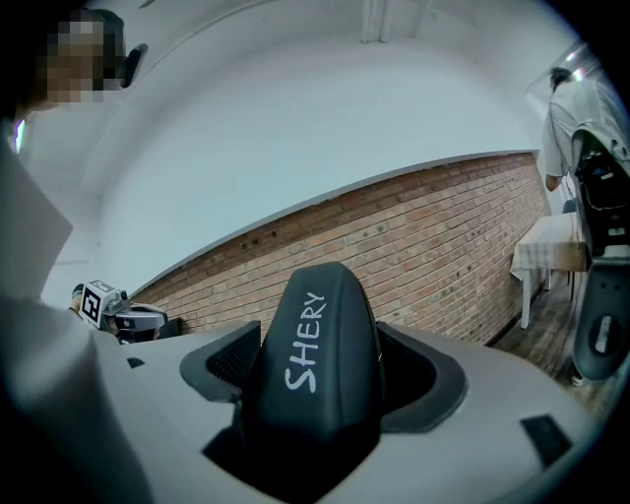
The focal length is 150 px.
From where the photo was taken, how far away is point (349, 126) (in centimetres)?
60.2

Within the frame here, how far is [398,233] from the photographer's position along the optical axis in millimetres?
719

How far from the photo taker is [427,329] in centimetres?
69.4

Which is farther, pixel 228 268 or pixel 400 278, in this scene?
pixel 228 268

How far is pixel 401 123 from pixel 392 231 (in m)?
0.593

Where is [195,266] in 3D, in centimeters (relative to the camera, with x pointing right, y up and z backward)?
(-80.7, -9.8, -85.0)

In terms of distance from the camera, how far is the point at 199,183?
0.671m

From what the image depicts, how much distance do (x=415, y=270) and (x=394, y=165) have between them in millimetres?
540

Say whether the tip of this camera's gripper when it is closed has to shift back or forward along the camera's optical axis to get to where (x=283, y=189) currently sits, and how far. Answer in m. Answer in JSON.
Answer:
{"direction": "forward", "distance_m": 0.529}

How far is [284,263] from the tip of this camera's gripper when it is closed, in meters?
0.692

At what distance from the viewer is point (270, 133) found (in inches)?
24.98

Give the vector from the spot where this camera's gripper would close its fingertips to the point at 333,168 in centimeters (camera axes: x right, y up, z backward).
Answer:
(9.0, 42.4, -50.7)

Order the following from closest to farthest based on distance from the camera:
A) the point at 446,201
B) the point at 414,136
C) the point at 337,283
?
1. the point at 337,283
2. the point at 414,136
3. the point at 446,201

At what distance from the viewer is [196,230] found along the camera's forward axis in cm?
68.0

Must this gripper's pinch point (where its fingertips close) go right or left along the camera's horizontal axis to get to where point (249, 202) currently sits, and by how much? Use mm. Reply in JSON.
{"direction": "left", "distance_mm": 299}

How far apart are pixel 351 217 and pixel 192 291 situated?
3.777 ft

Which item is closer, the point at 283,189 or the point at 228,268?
the point at 283,189

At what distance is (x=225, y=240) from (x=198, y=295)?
0.512 metres

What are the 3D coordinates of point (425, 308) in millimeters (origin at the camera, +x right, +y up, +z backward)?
(626, -321, -698)

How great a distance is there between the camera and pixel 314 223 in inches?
30.09

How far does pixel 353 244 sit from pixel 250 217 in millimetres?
520

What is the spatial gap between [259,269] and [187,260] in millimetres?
465

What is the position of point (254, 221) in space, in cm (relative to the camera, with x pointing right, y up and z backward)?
(-27.7, 13.7, -65.1)

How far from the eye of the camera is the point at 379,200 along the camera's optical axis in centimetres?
72.7

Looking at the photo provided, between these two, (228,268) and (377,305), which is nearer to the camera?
(377,305)

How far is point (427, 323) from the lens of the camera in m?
0.695

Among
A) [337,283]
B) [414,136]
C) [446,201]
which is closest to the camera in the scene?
[337,283]
